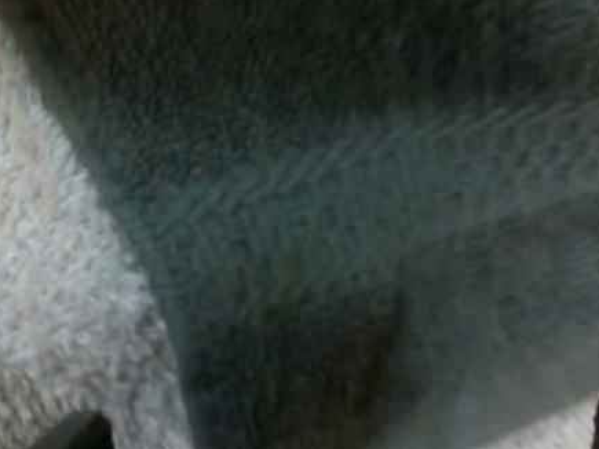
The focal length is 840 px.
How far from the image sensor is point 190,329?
138mm

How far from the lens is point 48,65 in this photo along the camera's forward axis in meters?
0.128

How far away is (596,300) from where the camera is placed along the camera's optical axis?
176mm

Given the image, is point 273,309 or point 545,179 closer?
point 273,309

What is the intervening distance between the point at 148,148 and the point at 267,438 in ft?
0.176

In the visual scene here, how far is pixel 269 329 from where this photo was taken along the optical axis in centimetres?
14.4

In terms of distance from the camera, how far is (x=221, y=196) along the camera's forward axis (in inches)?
5.49

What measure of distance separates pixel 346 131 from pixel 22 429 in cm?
7.2

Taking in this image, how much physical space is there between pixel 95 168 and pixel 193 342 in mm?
32

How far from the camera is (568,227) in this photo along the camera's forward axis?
171 mm

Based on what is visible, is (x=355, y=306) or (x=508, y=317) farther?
(x=508, y=317)

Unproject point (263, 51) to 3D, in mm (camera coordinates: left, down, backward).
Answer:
(6, -29, -141)

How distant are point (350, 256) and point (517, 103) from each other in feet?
0.170

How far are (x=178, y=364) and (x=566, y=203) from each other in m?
0.085

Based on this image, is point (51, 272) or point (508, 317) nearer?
point (51, 272)

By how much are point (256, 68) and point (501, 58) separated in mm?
50

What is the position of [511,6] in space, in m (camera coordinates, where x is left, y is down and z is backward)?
(-0.040, -0.042, -0.162)

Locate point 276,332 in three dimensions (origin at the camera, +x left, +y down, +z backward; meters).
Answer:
(0.004, 0.019, -0.144)

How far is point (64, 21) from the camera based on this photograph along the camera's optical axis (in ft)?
0.421

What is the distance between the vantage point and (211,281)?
0.457 ft

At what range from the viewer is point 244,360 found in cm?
14.2
